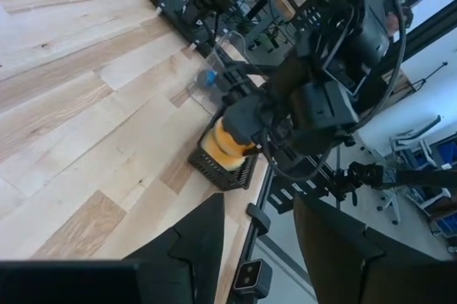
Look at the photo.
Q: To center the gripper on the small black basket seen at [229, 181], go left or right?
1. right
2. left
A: 2
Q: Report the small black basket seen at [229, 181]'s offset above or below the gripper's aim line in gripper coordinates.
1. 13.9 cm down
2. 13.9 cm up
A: 1
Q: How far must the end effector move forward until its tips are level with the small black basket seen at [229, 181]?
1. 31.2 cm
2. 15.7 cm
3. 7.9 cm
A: 1
